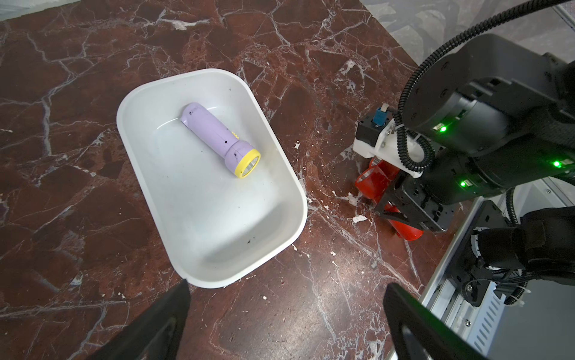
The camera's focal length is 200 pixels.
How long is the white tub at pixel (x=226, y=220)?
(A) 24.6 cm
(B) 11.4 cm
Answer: (A)
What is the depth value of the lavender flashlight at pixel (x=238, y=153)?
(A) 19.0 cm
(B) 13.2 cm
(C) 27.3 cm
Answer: (C)
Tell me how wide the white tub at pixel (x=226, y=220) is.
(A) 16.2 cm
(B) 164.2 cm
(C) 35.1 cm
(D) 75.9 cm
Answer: (A)
